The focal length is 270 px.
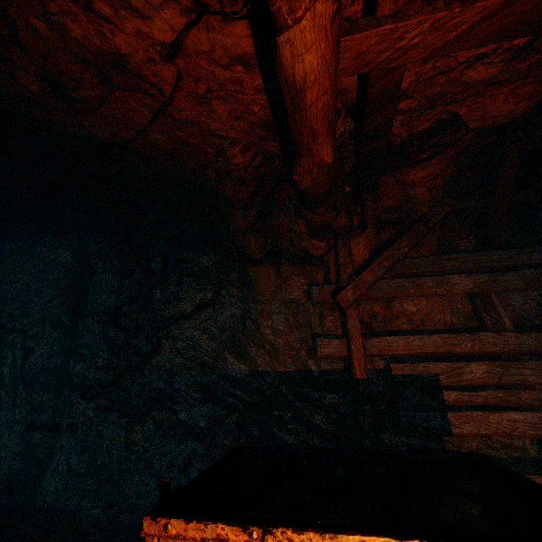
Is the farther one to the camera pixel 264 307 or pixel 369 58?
pixel 264 307

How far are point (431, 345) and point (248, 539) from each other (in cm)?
297

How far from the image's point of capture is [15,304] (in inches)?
198

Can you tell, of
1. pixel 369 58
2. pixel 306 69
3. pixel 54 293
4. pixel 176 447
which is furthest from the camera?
pixel 54 293

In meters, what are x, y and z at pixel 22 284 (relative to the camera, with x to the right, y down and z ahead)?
(-4.76, 0.25, 5.19)

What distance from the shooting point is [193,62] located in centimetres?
236

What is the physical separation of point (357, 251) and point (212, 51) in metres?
2.65

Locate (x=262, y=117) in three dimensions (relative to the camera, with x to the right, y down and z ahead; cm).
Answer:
(-9, -163, 288)

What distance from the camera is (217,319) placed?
4.34 m

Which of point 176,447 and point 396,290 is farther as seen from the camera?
point 176,447

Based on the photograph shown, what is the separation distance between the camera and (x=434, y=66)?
2340 mm

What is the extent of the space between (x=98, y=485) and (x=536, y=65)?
6546 mm

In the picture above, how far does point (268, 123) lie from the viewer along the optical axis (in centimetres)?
295

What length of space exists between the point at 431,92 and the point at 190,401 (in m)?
4.83

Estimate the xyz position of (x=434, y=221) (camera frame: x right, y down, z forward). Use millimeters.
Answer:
(1977, -598, 3270)

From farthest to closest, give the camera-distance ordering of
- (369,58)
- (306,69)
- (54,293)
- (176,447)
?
1. (54,293)
2. (176,447)
3. (369,58)
4. (306,69)

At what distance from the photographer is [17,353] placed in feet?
15.4

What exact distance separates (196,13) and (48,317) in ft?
17.0

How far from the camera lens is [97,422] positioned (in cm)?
400

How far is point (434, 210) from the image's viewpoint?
3.32 m

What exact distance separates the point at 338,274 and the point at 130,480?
156 inches

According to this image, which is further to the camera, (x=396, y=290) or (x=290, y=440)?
(x=290, y=440)

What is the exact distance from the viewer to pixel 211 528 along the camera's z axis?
0.89 metres
